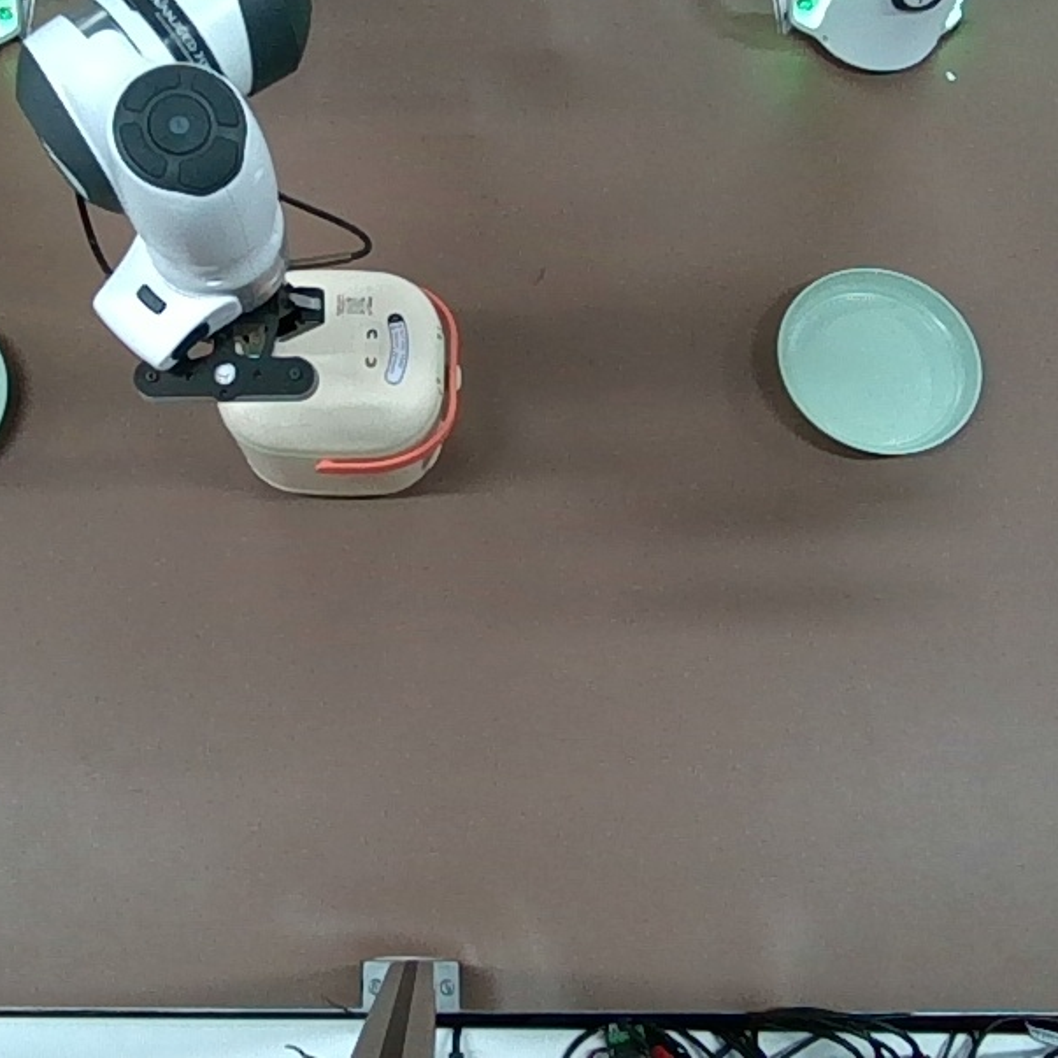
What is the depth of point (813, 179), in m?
1.23
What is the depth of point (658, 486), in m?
1.11
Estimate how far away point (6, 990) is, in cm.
97.0
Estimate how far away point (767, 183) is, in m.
1.23
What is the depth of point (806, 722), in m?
1.03
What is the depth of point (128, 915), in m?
0.99
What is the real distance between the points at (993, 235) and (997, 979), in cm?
71.3
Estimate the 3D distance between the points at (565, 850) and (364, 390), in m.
0.43
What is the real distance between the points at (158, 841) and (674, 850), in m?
0.45
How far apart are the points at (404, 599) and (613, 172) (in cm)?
51.4
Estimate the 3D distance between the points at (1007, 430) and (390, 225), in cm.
65.0
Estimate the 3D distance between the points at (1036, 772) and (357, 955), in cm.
61.1
